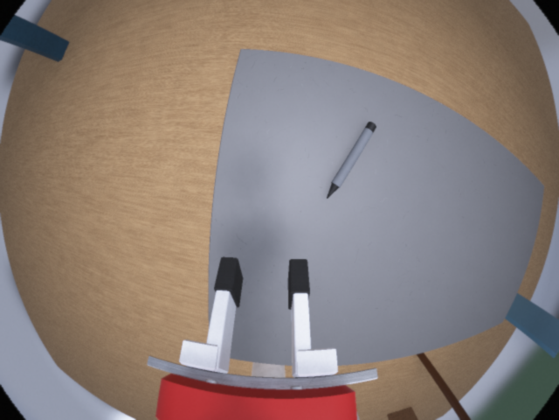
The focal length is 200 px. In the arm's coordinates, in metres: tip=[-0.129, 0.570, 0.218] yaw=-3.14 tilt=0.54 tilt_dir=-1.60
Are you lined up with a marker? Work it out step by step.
Marker: at (352, 157)
Spot straight below the gripper: (272, 213)
Offset right in the picture ≈ 0.117 m
Offset up in the picture ≈ 0.086 m
Picture right, in the arm's axes = (cos(yaw), sin(yaw)) = (cos(-3.14), sin(-3.14)) = (-1.000, -0.002)
Picture up, in the arm's axes = (-sin(yaw), cos(yaw)) = (0.002, -1.000)
Move = offset right × picture right + offset up × picture up = 0.117 × (-1.000, -0.002) + 0.086 × (0.002, -1.000) = (-0.117, -0.086) m
New position = tip + move = (-0.129, 0.570) + (-0.117, -0.086) = (-0.246, 0.484) m
Distance to move = √((-0.117)² + (-0.086)²) = 0.145 m
Lined up (within 0.02 m)? 0.145 ≥ 0.02, so no
